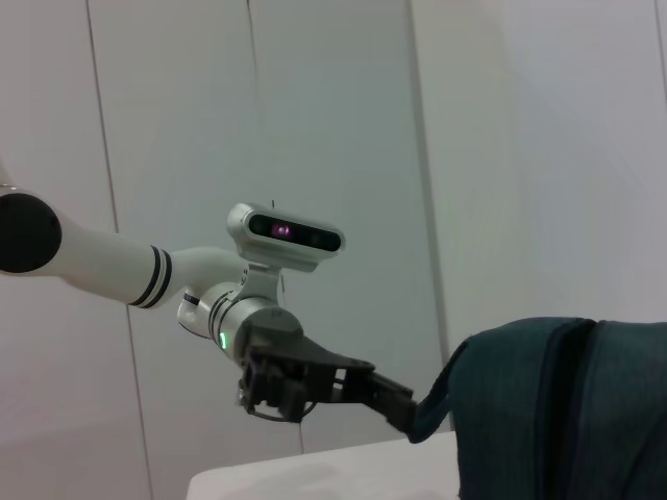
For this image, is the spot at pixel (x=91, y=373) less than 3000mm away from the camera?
yes
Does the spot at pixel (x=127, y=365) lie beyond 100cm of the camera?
yes
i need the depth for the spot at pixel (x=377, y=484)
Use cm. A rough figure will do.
66cm
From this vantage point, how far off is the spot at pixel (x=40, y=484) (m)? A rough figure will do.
1.46m
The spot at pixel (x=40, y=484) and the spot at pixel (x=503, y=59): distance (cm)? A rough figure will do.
134cm
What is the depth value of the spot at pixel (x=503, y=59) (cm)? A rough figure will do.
100cm
